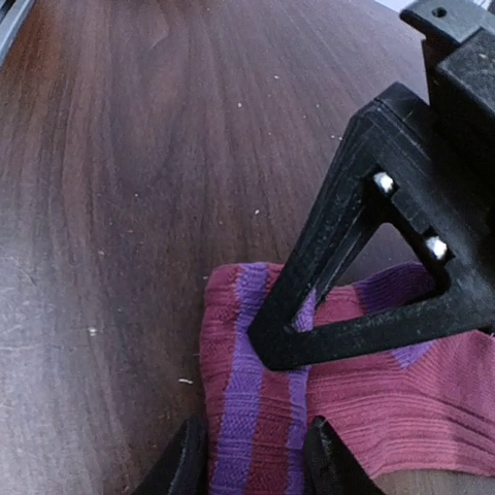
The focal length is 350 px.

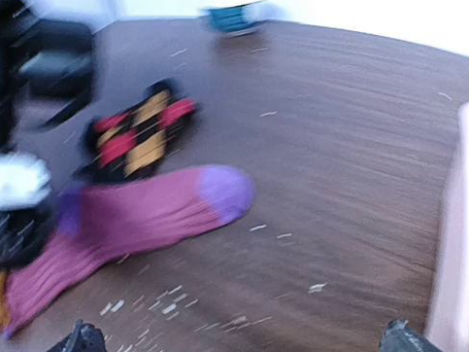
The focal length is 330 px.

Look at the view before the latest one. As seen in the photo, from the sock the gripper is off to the left.
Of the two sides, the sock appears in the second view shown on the left.
